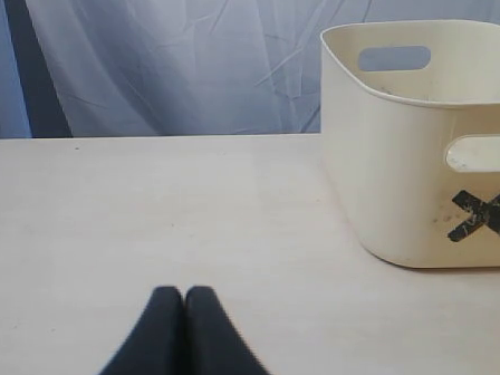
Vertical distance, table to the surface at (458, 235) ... 38 millimeters.
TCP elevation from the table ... 192 millimeters.
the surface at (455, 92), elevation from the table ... 72 millimeters.
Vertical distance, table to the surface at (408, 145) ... 110 millimeters.
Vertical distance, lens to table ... 276 millimeters.
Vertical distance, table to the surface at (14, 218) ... 0 millimeters.
